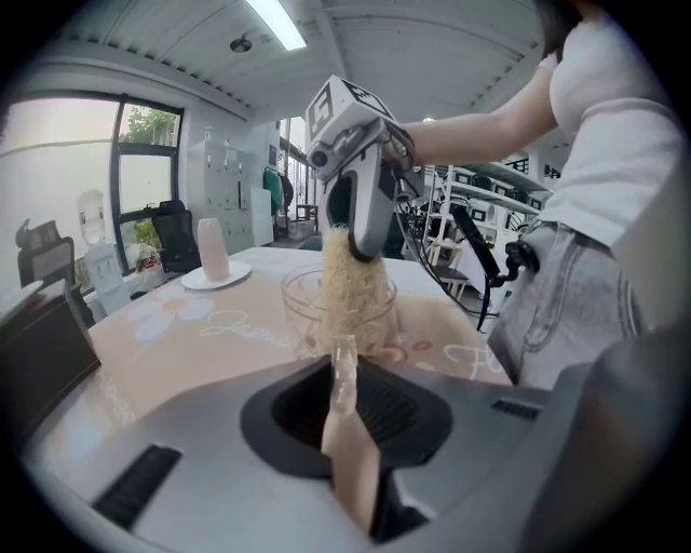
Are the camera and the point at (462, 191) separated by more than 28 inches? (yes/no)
Yes
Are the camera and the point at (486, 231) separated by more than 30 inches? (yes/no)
Yes
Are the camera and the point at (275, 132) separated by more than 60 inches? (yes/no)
Yes
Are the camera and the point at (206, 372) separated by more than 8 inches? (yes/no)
No
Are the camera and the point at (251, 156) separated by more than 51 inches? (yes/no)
Yes
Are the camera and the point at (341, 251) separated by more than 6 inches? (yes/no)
No
